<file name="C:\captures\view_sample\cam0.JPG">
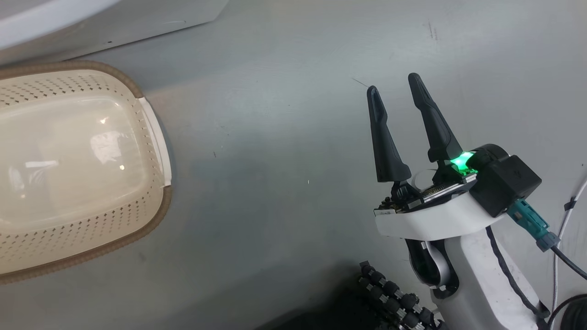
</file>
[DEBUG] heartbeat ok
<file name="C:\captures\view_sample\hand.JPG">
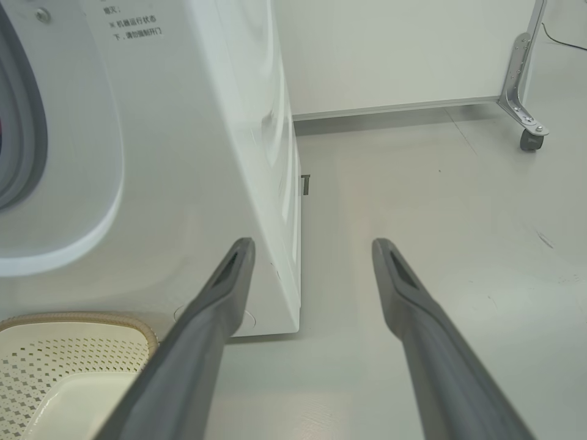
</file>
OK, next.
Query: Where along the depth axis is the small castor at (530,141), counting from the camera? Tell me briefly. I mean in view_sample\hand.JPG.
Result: The small castor at (530,141) sits about 69.6 cm away.
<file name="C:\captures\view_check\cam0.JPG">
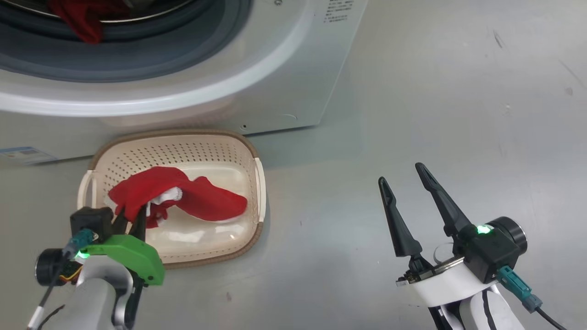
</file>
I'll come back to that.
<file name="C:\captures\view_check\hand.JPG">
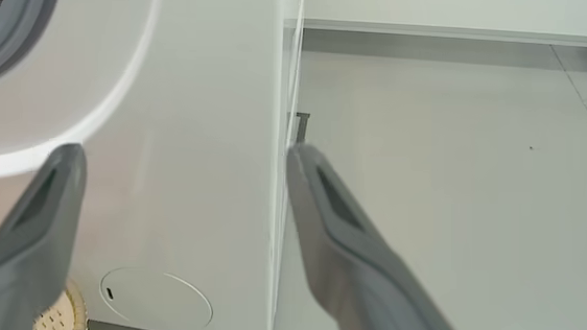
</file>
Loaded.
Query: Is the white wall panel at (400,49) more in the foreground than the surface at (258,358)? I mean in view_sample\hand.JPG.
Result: No.
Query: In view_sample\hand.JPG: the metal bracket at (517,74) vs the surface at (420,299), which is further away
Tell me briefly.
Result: The metal bracket at (517,74) is more distant.
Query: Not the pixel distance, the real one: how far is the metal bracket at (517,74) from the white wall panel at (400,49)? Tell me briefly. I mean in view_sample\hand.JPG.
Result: Somewhere around 31.1 cm.
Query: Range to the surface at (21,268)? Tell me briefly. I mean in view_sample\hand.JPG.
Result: Approximately 32.5 cm.
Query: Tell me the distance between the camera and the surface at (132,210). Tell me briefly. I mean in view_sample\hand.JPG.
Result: Depth: 26.9 cm.
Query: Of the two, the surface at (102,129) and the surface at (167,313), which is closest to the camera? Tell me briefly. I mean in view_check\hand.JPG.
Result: That would be the surface at (102,129).
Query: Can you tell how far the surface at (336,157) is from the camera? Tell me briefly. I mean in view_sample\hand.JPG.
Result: Depth: 81.8 cm.
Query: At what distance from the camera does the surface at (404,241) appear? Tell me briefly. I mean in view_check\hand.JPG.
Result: I'd estimate 67.1 cm.
